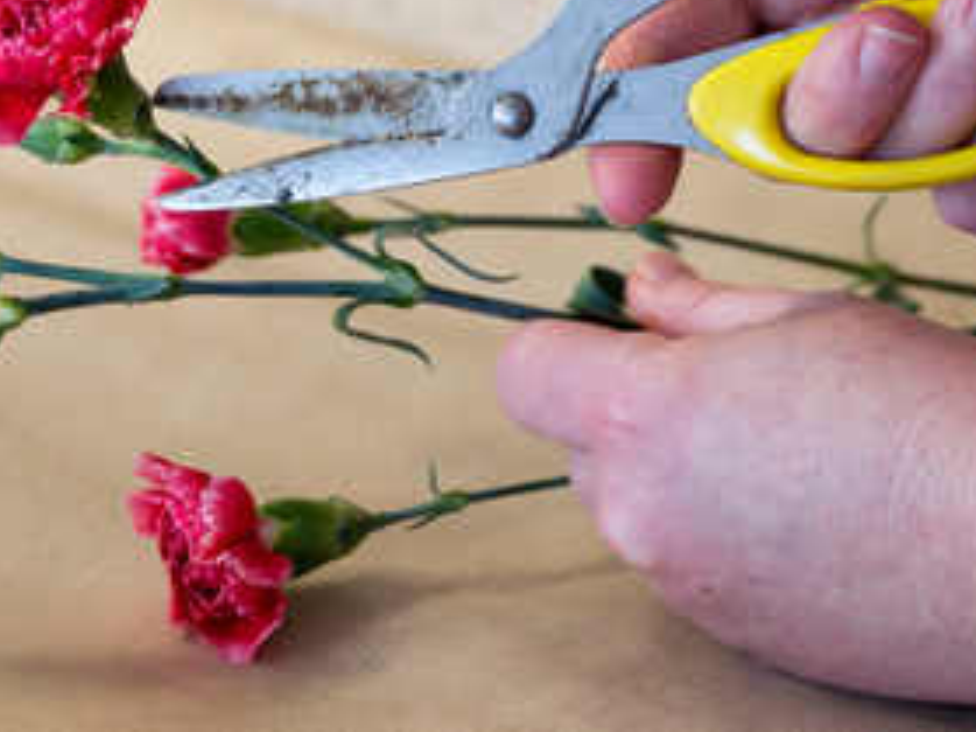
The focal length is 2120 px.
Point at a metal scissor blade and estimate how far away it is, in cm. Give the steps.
Pixel: (351, 173)
Opposite edges: (162, 201), (522, 152)
Size in pixels = sqrt((522 - 162)**2 + (201 - 152)**2) = 363 px
Actual size ~ 6.4 cm
Distance = focal length * actual size / size in pixels = 2120 * 6.4 / 363 = 37.4 cm
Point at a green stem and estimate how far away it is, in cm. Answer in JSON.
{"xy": [715, 236], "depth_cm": 45.1}
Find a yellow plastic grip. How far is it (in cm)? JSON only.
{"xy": [774, 64], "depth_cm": 36.5}
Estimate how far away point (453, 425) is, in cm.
43.7
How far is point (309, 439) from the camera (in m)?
0.429
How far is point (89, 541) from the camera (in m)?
0.391
